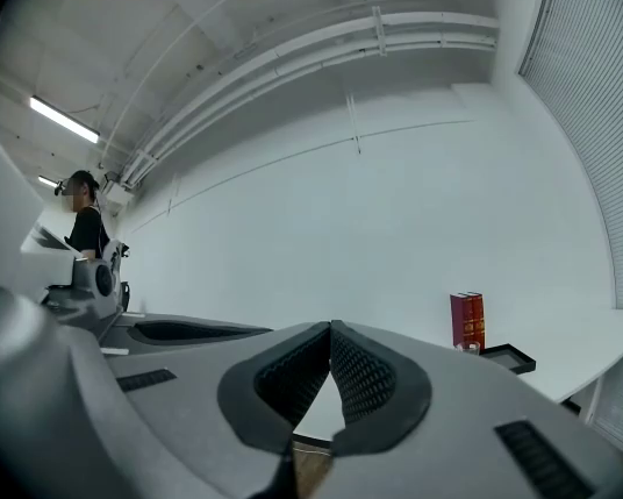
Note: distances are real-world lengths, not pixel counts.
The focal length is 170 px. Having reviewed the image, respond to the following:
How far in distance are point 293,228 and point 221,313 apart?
896 mm

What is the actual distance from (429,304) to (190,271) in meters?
1.947

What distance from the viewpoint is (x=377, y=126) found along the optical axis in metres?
1.023

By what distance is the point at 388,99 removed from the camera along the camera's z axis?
102.4cm

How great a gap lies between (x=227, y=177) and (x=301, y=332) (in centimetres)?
181.9

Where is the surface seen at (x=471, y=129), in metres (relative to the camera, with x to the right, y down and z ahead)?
(1.061, -0.795, 0.736)

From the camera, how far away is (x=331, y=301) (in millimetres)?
979

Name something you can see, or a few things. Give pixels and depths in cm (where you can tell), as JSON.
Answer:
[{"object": "books", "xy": [467, 321], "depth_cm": 54.8}, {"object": "person", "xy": [83, 227]}]

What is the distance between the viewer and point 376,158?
0.995m

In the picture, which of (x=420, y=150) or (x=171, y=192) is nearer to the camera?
(x=420, y=150)

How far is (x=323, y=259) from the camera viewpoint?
1.037 m

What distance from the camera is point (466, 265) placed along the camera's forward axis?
70.5 centimetres

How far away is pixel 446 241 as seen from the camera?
76.6 cm

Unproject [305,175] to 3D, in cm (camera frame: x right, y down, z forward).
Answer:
(-5.3, -53.2, 119.3)

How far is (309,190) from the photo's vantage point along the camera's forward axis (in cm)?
115.5

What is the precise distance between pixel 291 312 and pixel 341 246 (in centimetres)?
51.2

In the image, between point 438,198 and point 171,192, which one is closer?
point 438,198

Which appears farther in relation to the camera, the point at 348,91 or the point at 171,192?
the point at 171,192
